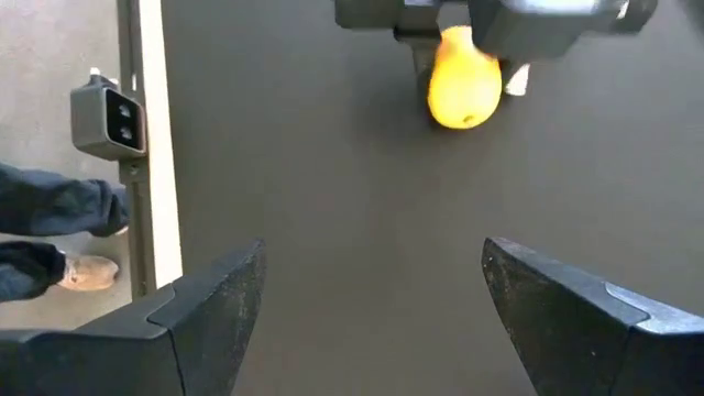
The camera sees pixel (x=498, y=274) at a depth of 0.098 meters.
The camera sees pixel (x=359, y=164) at a depth of 0.303 meters.
The camera sees pixel (x=405, y=184) at a depth of 0.301 meters.
The camera sees pixel (x=578, y=374) at a depth of 0.070 meters.
The camera sees pixel (x=194, y=160) at a depth of 0.302 meters.
The camera sees pixel (x=471, y=101) at a depth of 0.254 meters.
